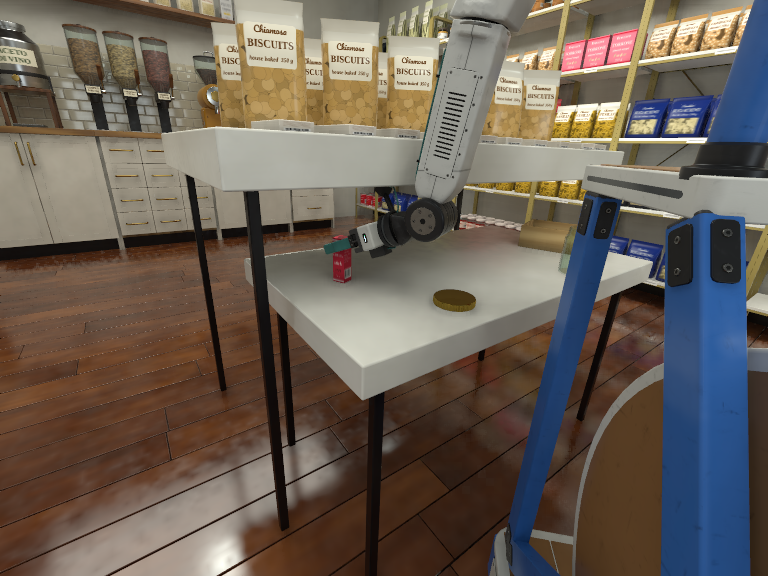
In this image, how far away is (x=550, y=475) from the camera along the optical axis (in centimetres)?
99.7

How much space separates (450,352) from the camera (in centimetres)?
59.5

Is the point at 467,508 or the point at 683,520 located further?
the point at 467,508

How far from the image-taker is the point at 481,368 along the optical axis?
1482 mm

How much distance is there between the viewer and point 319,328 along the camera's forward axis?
0.590m

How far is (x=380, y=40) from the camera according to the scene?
3.611 metres

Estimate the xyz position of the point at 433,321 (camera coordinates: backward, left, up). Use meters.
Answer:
(-0.624, -0.087, -0.059)

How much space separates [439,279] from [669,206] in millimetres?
563

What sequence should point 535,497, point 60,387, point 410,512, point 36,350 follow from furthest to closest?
point 36,350
point 60,387
point 410,512
point 535,497

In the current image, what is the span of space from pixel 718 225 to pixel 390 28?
4.133 meters

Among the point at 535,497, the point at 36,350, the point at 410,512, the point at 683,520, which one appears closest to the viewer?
the point at 683,520

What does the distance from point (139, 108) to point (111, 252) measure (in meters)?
1.341

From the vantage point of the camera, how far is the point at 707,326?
0.765 ft

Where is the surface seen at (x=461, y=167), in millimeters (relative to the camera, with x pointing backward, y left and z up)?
(-568, -124, 193)

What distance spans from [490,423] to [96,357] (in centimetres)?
157.6

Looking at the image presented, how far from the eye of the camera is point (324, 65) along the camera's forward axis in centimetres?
77.8

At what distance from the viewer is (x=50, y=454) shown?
1006 millimetres

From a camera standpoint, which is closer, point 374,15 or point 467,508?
point 467,508

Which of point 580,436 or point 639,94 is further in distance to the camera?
point 639,94

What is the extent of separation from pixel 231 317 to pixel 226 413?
0.757 meters

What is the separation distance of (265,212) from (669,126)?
3.116m

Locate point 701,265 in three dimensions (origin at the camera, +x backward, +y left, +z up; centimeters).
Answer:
(-24.0, -21.5, 1.5)

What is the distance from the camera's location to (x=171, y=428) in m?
1.113
